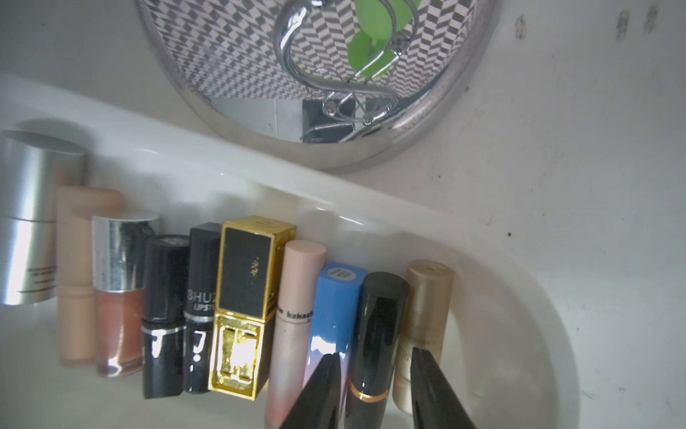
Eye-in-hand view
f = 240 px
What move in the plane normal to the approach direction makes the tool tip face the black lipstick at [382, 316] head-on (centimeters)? right by 0.4; up by 1.0
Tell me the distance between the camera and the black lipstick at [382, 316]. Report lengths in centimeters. 10.1
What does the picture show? A row of lipsticks and similar cosmetic tubes sits in a white container, with a gripper's dark fingertips at the bottom edge and a round metal-rimmed container holding metal items above.
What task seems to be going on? The gripper seems to be picking up or placing a cosmetic tube in the container.
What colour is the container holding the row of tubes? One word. White
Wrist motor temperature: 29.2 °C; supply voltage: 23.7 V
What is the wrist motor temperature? 29.2 °C
